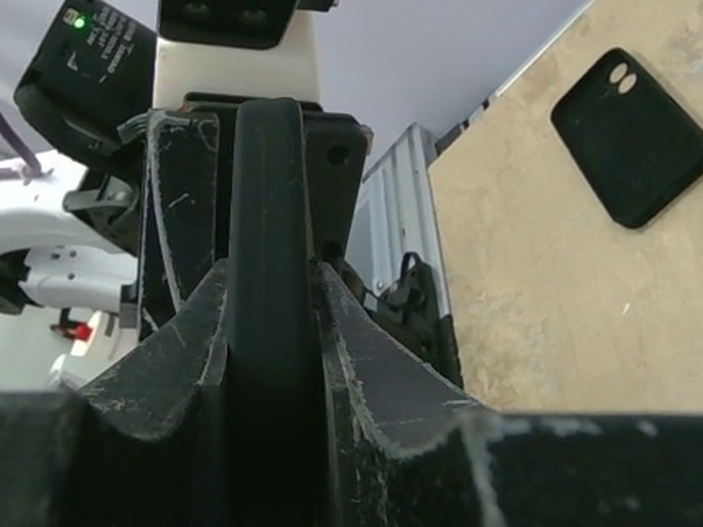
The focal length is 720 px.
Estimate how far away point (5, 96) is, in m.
0.910
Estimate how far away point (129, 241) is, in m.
0.389
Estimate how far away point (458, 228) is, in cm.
63.4
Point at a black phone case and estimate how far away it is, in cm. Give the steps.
Position in the image: (641, 147)
Opposite edges: (584, 177), (670, 98)
Apparent size = √((670 - 584)² + (177 - 98)²) = 117 px
Physical size ≈ 7.6 cm
Depth = focal length · physical size / apparent size = 720 · 7.6 / 117 = 46.8 cm
